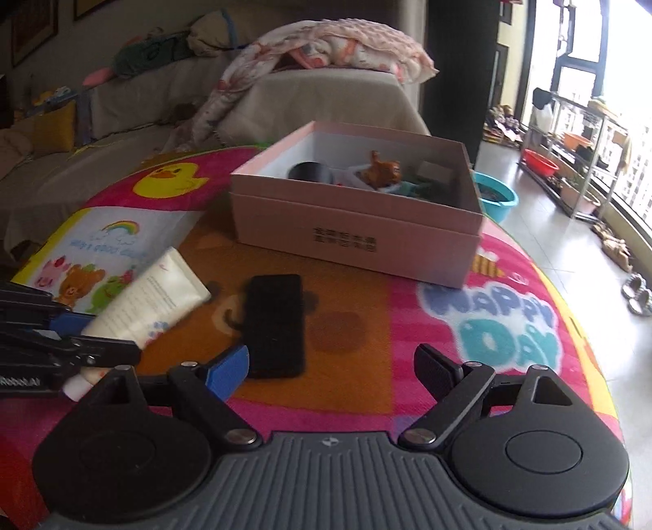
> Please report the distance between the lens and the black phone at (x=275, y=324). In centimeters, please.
19.5 centimeters
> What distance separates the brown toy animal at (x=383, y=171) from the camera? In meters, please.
0.311 meters
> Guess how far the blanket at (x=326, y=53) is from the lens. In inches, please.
16.9 inches
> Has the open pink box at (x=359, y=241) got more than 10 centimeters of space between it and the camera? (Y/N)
Y
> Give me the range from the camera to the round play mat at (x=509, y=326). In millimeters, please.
202 millimeters
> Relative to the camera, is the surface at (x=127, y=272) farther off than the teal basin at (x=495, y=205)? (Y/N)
N
